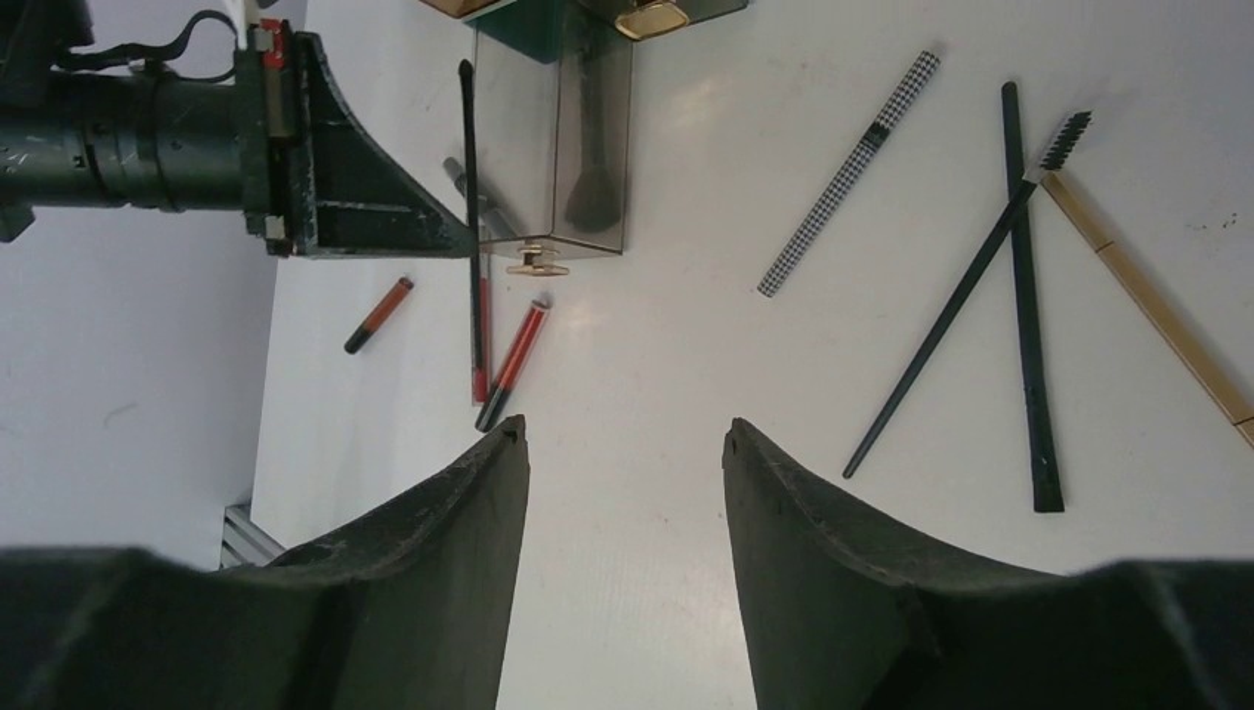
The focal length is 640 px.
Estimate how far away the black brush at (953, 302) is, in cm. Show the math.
Actual size ~ 14.3 cm
Edge pixels: (876, 416), (1083, 111)
Size in the image = sqrt((1083 - 876)**2 + (416 - 111)**2) = 369 px
Depth = focal length * actual size / size in the image = 640 * 14.3 / 369 = 24.8 cm
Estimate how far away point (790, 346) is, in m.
0.321
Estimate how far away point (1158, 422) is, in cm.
22.9
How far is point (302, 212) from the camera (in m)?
0.289
